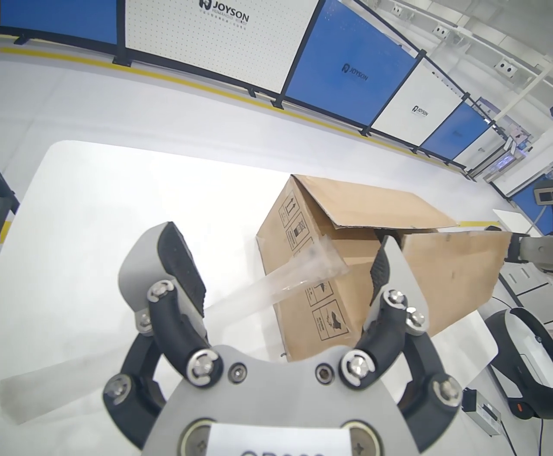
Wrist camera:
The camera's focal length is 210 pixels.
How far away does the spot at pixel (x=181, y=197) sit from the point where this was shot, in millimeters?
About 391 millimeters from the camera.
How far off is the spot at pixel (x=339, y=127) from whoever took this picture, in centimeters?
274.6 centimeters or so.
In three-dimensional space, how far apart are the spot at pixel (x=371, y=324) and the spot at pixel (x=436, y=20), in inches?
Roughly 240.6 inches in a straight line.
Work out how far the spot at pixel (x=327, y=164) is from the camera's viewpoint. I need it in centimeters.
It's roughly 205.0 centimeters from the lens.
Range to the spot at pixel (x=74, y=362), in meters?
About 0.207 meters from the camera.
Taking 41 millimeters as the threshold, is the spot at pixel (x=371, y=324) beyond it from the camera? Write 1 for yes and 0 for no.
1
